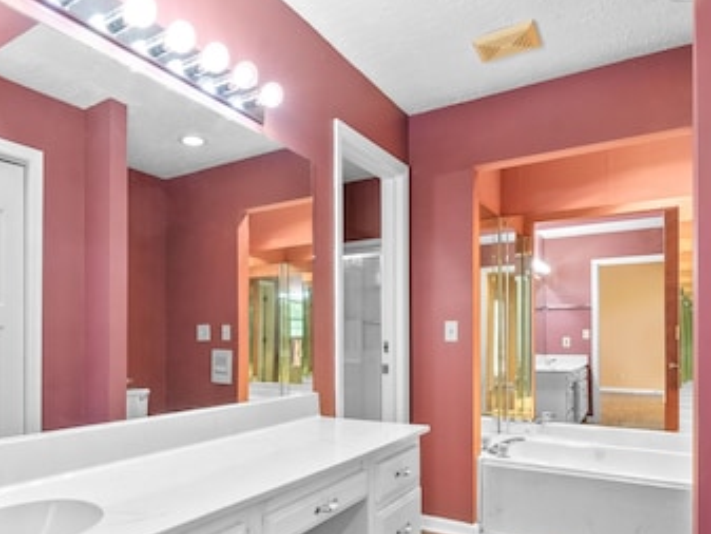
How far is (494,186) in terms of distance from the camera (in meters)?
3.86

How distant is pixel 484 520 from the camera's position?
120 inches

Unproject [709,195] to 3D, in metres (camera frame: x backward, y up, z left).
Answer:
(-1.70, 0.17, -0.90)

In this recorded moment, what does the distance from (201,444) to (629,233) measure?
136 inches

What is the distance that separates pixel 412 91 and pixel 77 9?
6.70 ft

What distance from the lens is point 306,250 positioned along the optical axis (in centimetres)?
232

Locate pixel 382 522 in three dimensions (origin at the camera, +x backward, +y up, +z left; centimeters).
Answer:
(-171, -81, -8)

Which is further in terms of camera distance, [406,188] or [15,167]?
[406,188]

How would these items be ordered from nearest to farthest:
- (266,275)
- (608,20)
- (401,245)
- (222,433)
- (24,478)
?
1. (24,478)
2. (222,433)
3. (266,275)
4. (608,20)
5. (401,245)

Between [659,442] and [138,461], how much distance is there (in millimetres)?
3226

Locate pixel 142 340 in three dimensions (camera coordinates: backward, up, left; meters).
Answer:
(-1.45, -0.21, 0.60)

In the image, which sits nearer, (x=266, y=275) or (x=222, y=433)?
(x=222, y=433)

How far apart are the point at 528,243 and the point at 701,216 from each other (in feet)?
7.30

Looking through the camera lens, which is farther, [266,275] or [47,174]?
[266,275]

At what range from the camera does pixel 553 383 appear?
4.04 m

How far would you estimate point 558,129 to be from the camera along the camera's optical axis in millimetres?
3118

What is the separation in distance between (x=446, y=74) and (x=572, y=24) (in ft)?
1.83

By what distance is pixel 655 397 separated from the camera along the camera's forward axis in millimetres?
3880

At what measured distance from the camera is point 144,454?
1.38m

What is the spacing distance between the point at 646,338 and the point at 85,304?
3.72 meters

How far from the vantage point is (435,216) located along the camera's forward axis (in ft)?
10.9

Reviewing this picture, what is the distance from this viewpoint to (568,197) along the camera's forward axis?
12.4 ft

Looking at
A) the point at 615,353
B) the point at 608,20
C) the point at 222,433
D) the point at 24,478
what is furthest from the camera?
the point at 615,353
